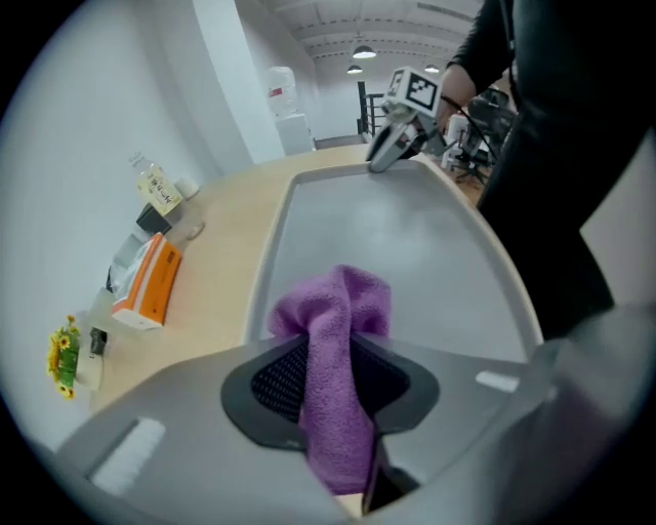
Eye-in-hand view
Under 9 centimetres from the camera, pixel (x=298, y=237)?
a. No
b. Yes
a.
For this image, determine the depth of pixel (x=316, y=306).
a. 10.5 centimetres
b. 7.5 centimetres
a.
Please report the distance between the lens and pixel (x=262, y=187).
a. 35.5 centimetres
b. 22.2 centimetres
a.
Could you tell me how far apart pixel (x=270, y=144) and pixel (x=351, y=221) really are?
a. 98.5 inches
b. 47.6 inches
b.
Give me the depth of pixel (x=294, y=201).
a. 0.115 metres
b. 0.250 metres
b.
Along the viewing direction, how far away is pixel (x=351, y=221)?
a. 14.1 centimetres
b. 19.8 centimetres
b.
